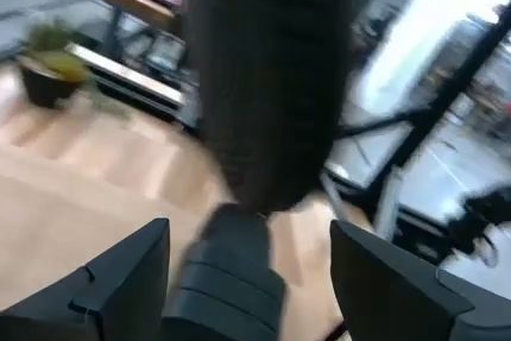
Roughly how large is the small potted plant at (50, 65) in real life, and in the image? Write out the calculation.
Actual size ≈ 12.3 cm
Opposite edges: (33, 25), (65, 100)
Apparent size = √((65 - 33)² + (100 - 25)²) = 82 px
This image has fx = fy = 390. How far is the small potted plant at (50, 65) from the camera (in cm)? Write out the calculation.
Distance from the camera = focal length · actual size / apparent size = 390 · 12.3 / 82 = 58.5 cm
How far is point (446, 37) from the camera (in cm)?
388.6
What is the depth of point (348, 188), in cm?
81.8
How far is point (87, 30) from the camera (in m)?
2.150
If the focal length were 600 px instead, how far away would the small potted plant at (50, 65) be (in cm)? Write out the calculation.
Distance from the camera = focal length · actual size / apparent size = 600 · 12.3 / 82 = 90.0 cm
